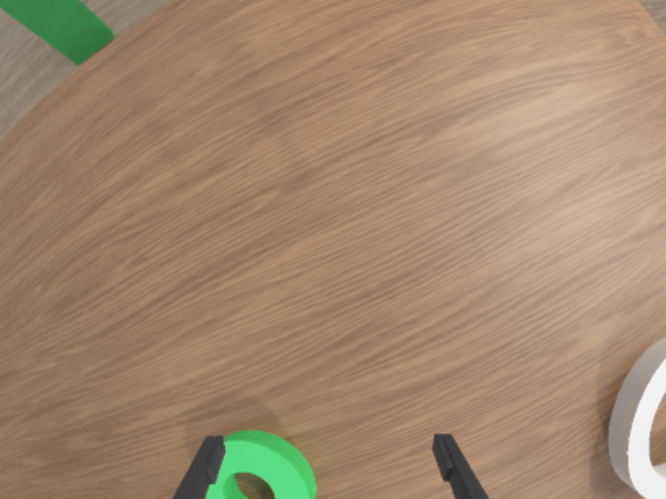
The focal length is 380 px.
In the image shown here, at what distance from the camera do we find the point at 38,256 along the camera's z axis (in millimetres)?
241

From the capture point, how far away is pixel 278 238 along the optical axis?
212mm

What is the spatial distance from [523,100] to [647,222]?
112 millimetres

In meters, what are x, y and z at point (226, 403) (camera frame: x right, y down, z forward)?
(-0.064, 0.091, 0.203)

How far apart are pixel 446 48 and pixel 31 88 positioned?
2.215 meters

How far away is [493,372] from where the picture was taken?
18.5 centimetres

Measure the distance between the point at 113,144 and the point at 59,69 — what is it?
1899 mm

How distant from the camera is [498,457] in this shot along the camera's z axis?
177mm

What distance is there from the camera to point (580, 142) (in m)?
0.193

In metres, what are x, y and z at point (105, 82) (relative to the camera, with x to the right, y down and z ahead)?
(-0.189, -0.142, 0.254)

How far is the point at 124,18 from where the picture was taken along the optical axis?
1379mm

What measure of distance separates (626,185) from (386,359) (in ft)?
0.614

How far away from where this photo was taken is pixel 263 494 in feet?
0.631

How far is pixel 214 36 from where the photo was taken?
24.1cm

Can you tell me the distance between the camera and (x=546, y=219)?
0.191 metres

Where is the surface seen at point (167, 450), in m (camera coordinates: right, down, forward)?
(-0.109, 0.130, 0.205)

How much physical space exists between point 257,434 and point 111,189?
193 mm

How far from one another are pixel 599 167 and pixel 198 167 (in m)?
0.254
